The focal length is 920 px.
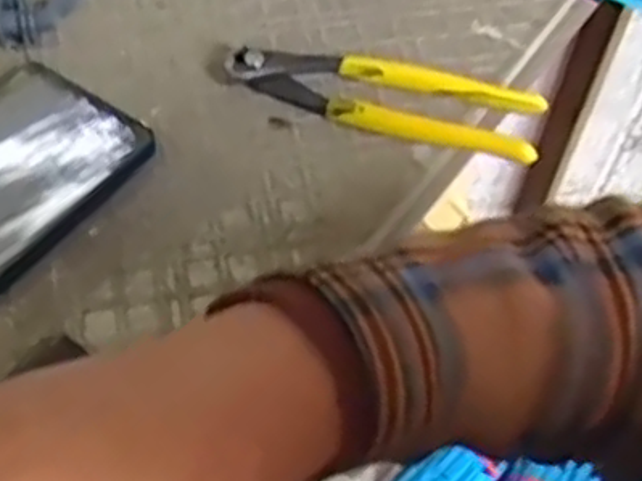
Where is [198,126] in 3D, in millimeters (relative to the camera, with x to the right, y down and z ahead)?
(-65, -60, 489)

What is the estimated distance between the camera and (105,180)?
458mm

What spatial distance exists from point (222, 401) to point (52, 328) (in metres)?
0.216

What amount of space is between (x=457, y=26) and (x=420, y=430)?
353 mm

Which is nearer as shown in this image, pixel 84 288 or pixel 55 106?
pixel 84 288

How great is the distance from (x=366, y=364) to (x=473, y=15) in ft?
1.182

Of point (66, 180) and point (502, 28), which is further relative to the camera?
point (502, 28)

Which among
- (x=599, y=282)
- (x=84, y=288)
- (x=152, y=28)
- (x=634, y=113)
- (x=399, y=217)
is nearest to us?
(x=599, y=282)

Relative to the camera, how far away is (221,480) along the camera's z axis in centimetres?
20.4

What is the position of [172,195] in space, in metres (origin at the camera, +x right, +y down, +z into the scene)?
(-0.075, -0.023, 0.461)

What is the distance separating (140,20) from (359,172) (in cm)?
16.5

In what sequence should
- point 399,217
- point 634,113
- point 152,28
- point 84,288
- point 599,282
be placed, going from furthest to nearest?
point 634,113
point 152,28
point 399,217
point 84,288
point 599,282

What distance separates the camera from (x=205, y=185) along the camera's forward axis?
46.6cm

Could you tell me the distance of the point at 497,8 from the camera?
1.790 feet

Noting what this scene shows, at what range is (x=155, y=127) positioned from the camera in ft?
1.596

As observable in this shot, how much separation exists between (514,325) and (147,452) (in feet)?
0.368

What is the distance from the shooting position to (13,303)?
0.418m

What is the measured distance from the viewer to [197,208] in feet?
1.502

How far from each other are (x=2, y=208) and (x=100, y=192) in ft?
0.160

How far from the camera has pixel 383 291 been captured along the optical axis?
0.244 meters

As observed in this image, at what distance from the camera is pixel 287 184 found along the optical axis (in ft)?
1.539

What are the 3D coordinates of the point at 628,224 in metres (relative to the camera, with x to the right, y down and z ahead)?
(0.092, -0.004, 0.290)
